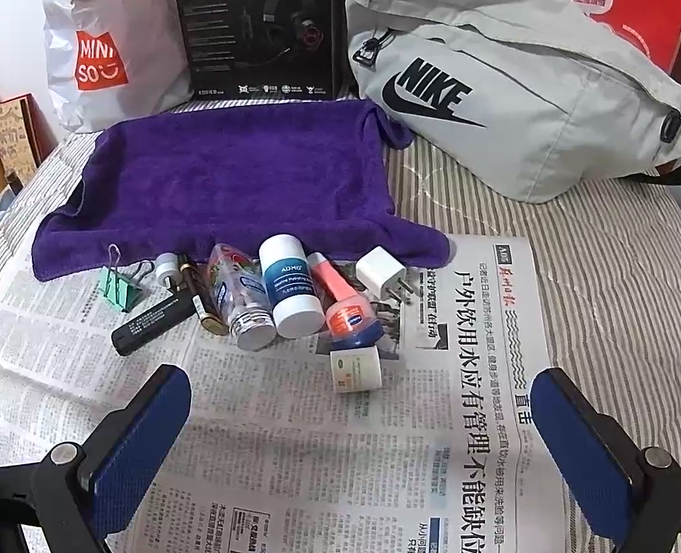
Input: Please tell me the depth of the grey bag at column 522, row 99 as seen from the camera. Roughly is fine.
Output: 0.30 metres
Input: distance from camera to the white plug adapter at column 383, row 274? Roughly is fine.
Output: 0.30 metres
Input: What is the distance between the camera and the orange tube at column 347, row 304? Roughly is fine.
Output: 0.28 metres
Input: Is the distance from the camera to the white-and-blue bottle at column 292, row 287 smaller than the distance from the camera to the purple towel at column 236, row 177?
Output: yep
